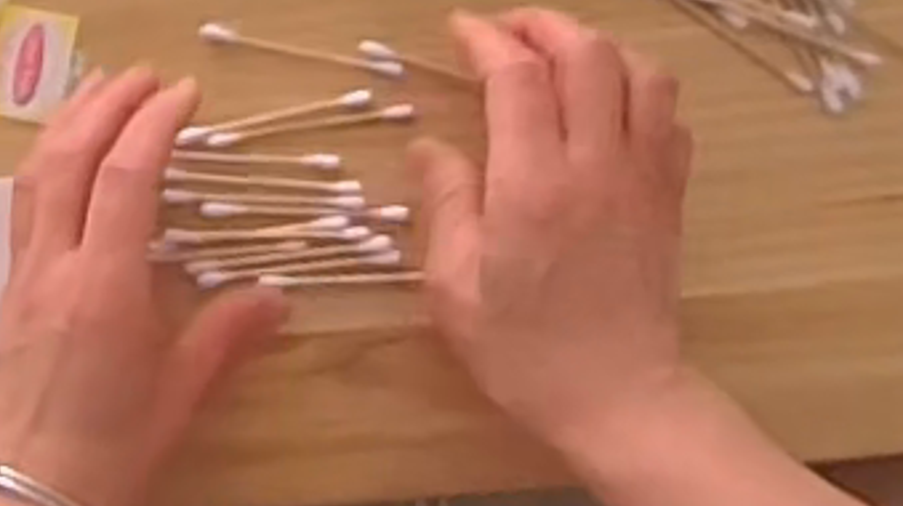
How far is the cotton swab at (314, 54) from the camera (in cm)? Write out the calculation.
Opposite edges: (198, 29), (403, 74)
Physical size ≈ 7.0 cm
Apparent size = √((403 - 198)² + (74 - 29)²) = 210 px
Focal length ≈ 1490 px
Distance = focal length × physical size / apparent size = 1490 × 7.0 / 210 = 49.7 cm
